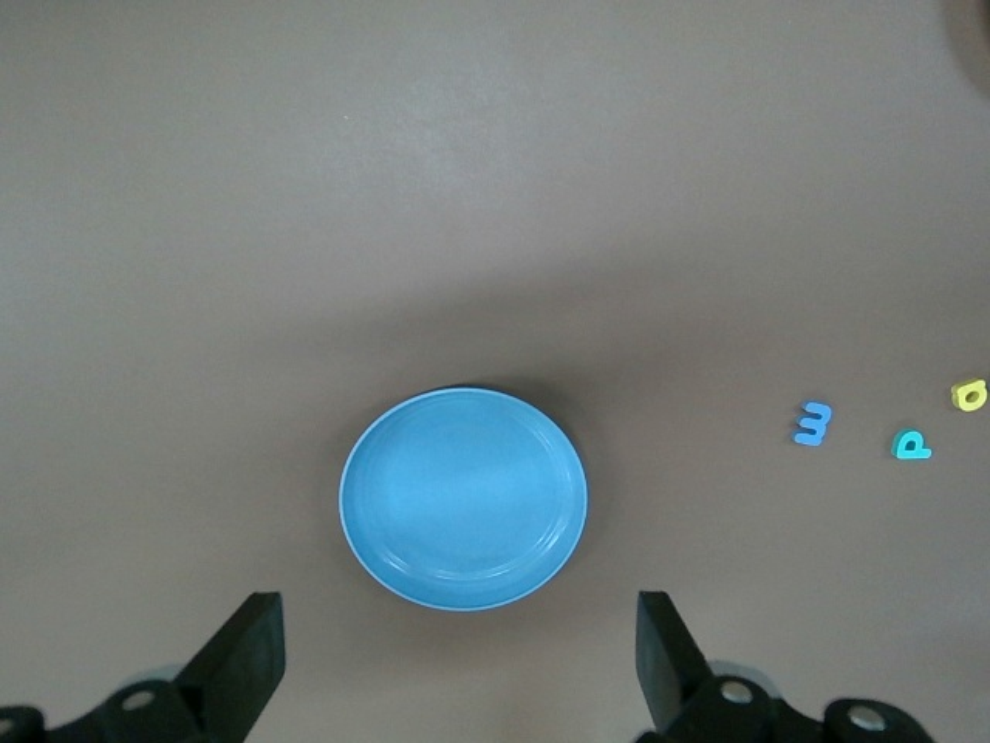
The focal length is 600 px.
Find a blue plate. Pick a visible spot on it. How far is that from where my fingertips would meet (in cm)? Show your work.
Where the fingertips would meet: at (462, 605), depth ≈ 16.4 cm
Blue plate: at (466, 488), depth ≈ 49.4 cm
Ahead = object depth − fingertip depth = 49.4 − 16.4 = 33.0 cm
Right of the fingertips ≈ -1.7 cm
Down from the fingertips ≈ 2.8 cm
Distance = √(ahead² + right² + down²) = √(33.0² + (-1.7)² + 2.8²) = 33.2 cm
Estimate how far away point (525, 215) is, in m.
0.445
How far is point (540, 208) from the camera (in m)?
0.444
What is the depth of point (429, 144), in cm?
42.9
